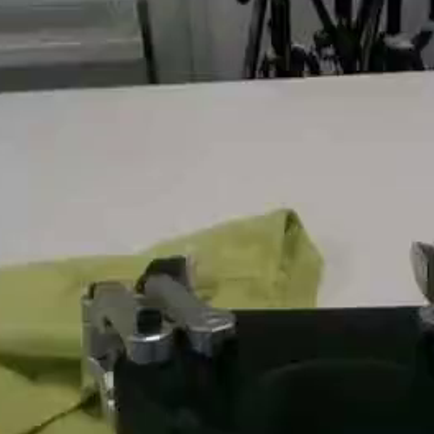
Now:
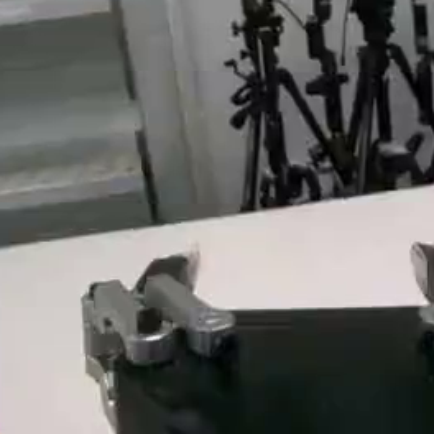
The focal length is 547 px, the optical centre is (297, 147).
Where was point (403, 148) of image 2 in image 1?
[410, 43]
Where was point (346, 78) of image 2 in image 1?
out of view
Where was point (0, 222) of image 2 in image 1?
out of view
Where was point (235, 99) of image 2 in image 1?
out of view
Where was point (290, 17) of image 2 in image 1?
out of view
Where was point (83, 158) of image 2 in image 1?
[81, 22]
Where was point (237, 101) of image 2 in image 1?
out of view
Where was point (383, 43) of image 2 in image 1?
out of view
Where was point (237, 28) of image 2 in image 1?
out of view
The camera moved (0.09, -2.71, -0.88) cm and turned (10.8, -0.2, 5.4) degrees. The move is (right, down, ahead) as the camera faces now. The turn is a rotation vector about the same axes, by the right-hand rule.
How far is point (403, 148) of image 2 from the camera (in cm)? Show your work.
Match in image 1: (410, 43)
Lens distortion: small
With the camera's turn undone = (410, 43) rotated by (-10.8, 0.2, -5.4) degrees = (404, 137)
Shift in y = 137 - 148 = -11 px
Pixels from centre = 137 - 147 = -10 px
Depth = (focal length * move down - pixels from centre * move ahead) / shift = (547 * (-2.71) - (-10) * (-0.88)) / (-11) = (-1482.37 - 8.8) / (-11) = -1491.17 / (-11) = 135.6 cm
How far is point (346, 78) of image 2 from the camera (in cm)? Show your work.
Match in image 1: out of view, so can't triangulate
Depth by eye ~ 120.2 cm
